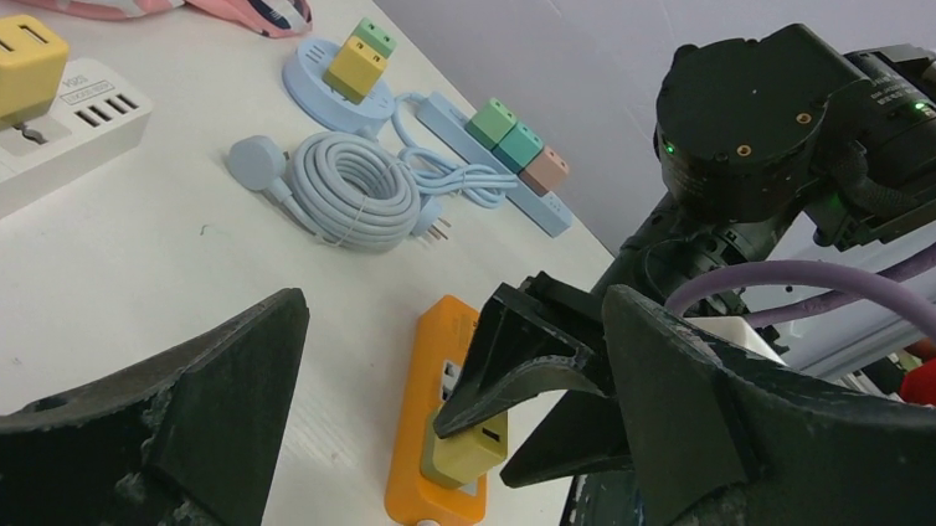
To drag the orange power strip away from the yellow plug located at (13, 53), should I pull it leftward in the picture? no
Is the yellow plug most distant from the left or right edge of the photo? right
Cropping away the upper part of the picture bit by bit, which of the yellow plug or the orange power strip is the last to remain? the orange power strip
